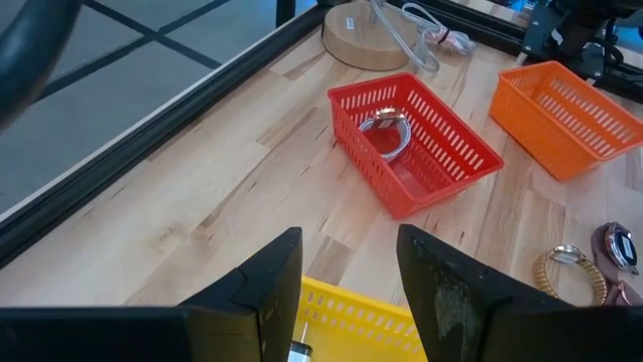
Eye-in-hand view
In photo terms, if a rope tied to the red bin @ <441, 131> is pulled leftwards, does the red bin @ <441, 131> move away from the centre or toward the centre?

Toward the centre

In which direction, right or left, would the orange bin @ <563, 111> travel across the frame if it were taken away from the middle?

Right

To get the orange bin @ <563, 111> more centred, should the arm rotate the camera a bit left?

No

For the red bin @ <441, 131> to be kept by the crop, which half of the frame should be trimmed off, right or left?

Left

